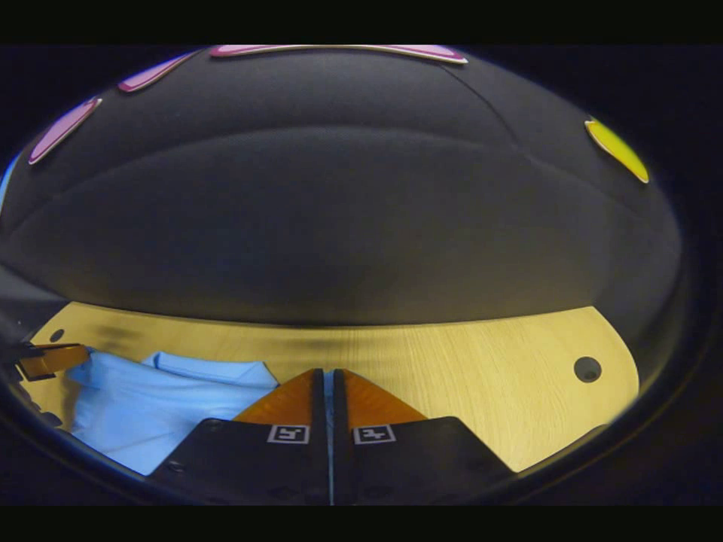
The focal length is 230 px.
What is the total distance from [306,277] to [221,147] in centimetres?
14.0

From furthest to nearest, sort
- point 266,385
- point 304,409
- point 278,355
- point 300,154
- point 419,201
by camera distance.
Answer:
point 278,355 → point 266,385 → point 419,201 → point 300,154 → point 304,409

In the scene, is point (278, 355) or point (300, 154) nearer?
point (300, 154)

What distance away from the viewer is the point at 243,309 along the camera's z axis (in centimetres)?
23.0

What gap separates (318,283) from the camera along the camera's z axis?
0.200 meters

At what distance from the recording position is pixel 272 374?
0.635 ft

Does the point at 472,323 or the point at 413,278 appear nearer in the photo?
the point at 413,278

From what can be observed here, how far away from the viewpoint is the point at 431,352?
0.232m

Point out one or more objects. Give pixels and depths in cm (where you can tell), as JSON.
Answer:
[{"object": "desk", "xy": [483, 384], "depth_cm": 18.1}, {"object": "shirt", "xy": [145, 411]}]

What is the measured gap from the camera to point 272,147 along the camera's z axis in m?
0.106

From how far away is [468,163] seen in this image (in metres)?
0.120

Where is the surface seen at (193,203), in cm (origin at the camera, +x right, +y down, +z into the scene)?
(-11.8, -6.0, 12.4)

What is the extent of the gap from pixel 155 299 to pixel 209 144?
26.4 cm

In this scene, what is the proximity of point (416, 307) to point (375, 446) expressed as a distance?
0.195 metres

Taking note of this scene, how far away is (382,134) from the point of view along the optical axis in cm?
10.7

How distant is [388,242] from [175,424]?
0.257 metres

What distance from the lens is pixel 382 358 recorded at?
8.90 inches

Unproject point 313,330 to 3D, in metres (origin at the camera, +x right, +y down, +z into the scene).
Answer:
(-0.057, 0.081, 0.264)
